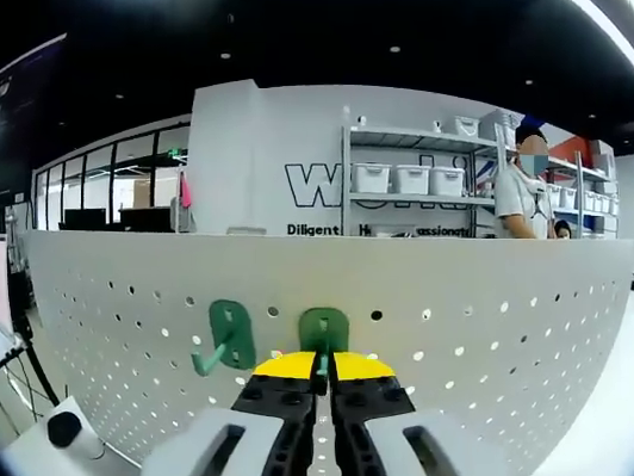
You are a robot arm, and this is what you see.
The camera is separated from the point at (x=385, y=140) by 2.18 meters.
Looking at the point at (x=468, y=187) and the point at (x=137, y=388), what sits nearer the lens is the point at (x=137, y=388).
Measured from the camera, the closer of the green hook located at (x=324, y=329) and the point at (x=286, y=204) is the green hook located at (x=324, y=329).
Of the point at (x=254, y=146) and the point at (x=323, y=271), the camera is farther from the point at (x=254, y=146).
